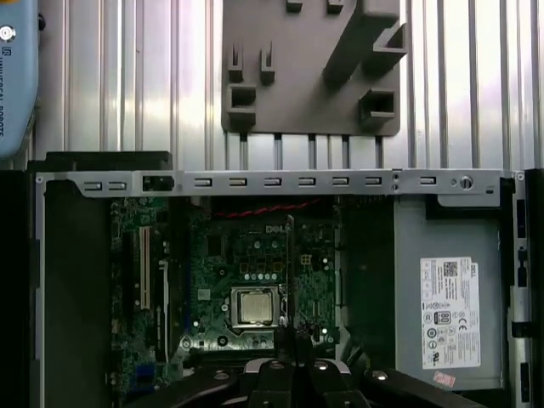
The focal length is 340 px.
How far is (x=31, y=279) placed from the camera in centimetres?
21.1

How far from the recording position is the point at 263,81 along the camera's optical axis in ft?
1.252

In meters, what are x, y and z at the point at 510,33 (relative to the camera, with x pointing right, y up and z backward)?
(0.293, 0.214, -0.407)

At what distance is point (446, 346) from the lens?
0.771 ft

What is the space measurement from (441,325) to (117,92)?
15.40 inches

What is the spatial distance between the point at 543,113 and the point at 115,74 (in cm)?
51.1

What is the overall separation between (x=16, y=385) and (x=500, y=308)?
324mm

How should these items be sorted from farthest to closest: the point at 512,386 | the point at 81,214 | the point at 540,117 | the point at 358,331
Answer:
1. the point at 540,117
2. the point at 358,331
3. the point at 81,214
4. the point at 512,386

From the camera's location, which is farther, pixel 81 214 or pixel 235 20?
pixel 235 20

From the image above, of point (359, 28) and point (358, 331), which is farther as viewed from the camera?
point (358, 331)

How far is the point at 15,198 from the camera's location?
208 millimetres

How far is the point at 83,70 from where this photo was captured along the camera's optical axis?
0.378 meters

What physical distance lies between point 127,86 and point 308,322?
33.5 centimetres

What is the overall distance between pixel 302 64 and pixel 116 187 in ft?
0.877

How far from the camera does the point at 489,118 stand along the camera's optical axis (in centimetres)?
40.2

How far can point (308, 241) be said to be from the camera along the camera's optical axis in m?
0.375

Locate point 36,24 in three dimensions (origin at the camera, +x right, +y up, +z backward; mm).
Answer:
(-241, 190, -343)

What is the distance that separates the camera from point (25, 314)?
0.209 m

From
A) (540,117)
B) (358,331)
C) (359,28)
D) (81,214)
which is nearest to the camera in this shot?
(359,28)

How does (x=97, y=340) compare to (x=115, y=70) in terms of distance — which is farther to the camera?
(x=115, y=70)

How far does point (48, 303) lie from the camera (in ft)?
0.762

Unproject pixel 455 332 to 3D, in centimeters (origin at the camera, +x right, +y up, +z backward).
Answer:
(13.0, -8.8, -23.6)

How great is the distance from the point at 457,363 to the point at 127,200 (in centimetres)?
33.7
